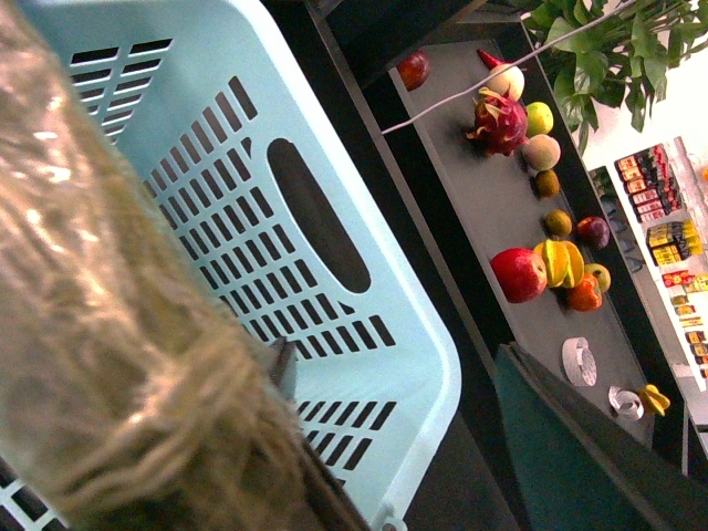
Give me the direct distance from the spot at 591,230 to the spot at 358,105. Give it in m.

Straight line: 0.871 m.

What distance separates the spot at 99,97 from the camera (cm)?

It's 23.2 cm away.

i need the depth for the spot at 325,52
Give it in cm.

About 49.5 cm.

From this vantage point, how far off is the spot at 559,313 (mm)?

The spot at 559,313 sits about 957 mm away.

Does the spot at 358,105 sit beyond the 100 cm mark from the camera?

no

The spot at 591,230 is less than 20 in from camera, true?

no

